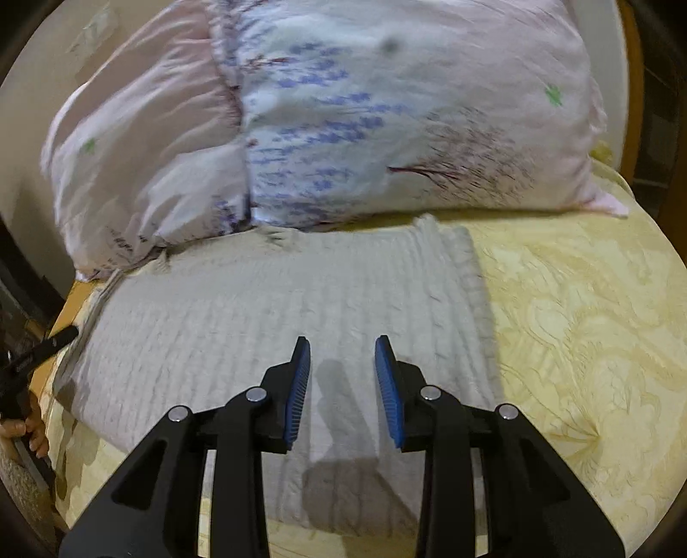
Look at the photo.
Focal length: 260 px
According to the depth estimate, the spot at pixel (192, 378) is 15.6 cm from the camera.
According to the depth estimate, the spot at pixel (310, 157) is 21.3 cm from the camera.
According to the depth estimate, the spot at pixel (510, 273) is 18.5 cm from the camera.
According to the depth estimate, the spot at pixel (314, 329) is 17.2 cm from the camera.
